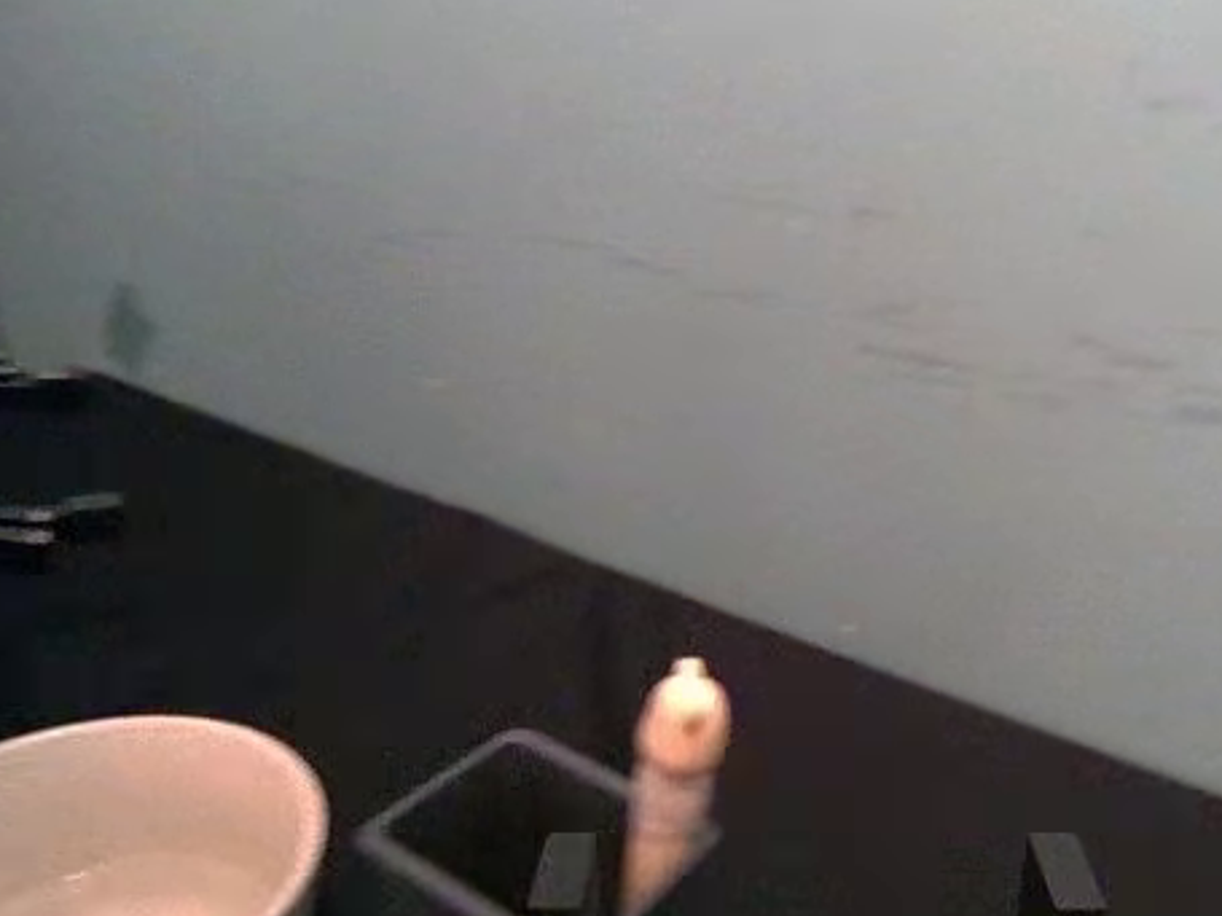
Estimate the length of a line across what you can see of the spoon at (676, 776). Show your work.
Actual size ≈ 5.1 cm
Edge pixels: (656, 903), (696, 659)
Size in the image = √((696 − 656)² + (903 − 659)²) = 247 px
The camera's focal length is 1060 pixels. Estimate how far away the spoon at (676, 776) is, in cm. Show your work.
Distance from the camera = focal length × actual size / size in the image = 1060 × 5.1 / 247 = 21.9 cm
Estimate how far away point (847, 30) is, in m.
0.440
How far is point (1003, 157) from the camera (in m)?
0.425
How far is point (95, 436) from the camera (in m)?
0.729
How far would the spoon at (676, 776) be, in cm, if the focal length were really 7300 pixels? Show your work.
Distance from the camera = focal length × actual size / size in the image = 7300 × 5.1 / 247 = 150.7 cm
